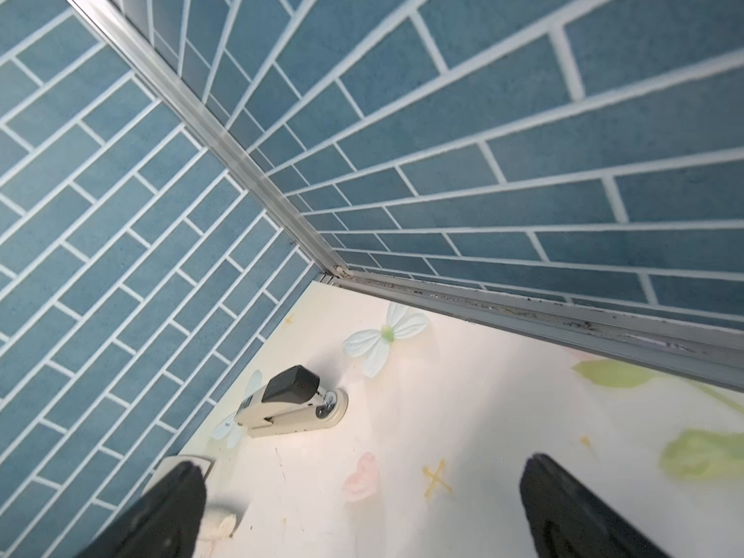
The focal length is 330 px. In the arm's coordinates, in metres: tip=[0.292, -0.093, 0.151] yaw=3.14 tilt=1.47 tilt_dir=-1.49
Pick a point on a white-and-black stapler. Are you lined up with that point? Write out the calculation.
White-and-black stapler: pixel (291, 404)
Going straight down, the gripper lands: below the image
Error right in the image ≈ -0.174 m
Error up in the image ≈ 0.163 m
Image right, in the arm's axes = (cos(yaw), sin(yaw)) = (cos(3.14), sin(3.14)) = (-1.000, 0.002)
Image up, in the arm's axes = (-sin(yaw), cos(yaw)) = (-0.002, -1.000)
Move = error right · image right + error up · image up = -0.174 · (-1.000, 0.002) + 0.163 · (-0.002, -1.000) = (0.174, -0.163) m
Goal = tip + move = (0.292, -0.093) + (0.174, -0.163) = (0.466, -0.256) m
Length of the move = √(0.174² + (-0.163)²) = 0.238 m
Lined up (within 0.02 m)? 0.238 ≥ 0.02, so no
